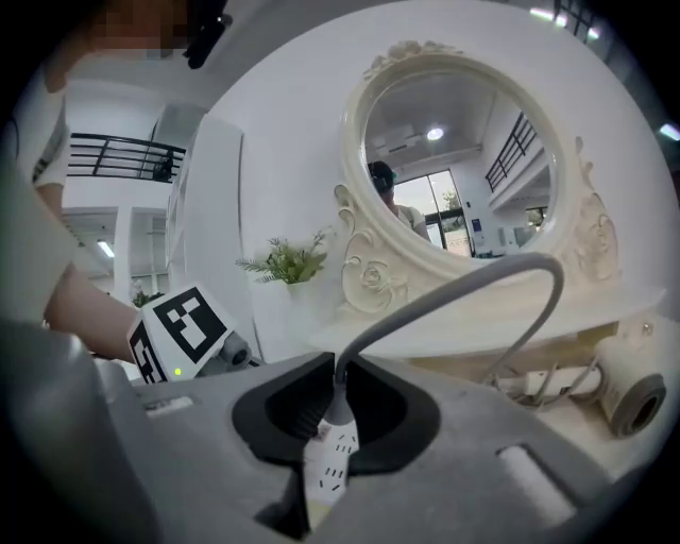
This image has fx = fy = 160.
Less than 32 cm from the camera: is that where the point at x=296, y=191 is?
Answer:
No
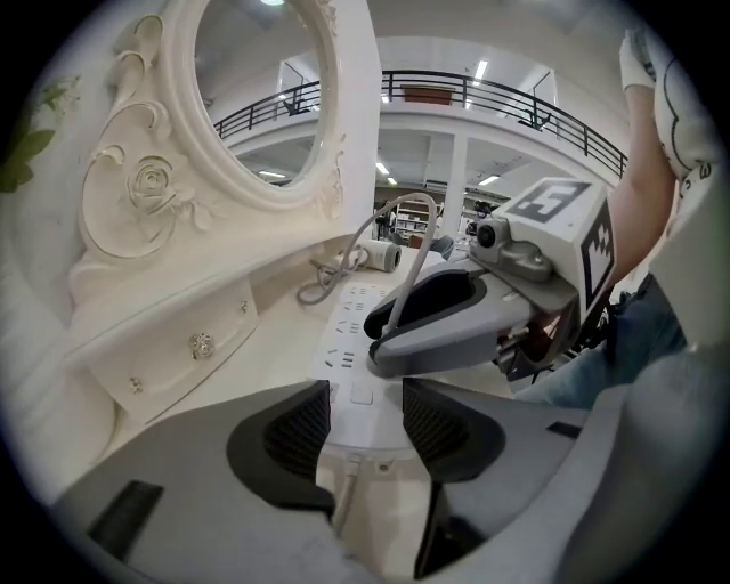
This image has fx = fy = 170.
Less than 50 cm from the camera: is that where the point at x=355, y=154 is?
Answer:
No
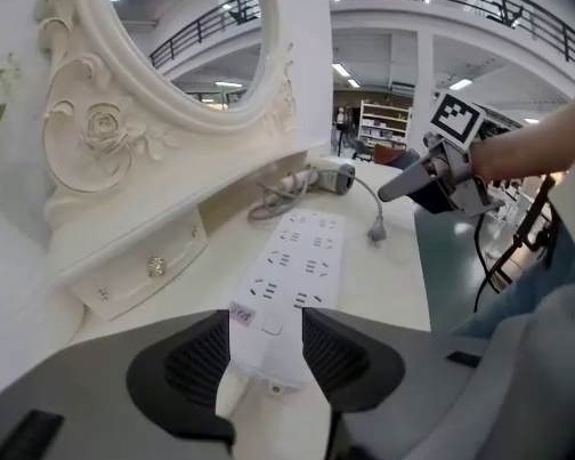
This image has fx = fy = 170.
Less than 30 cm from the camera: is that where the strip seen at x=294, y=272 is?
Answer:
Yes
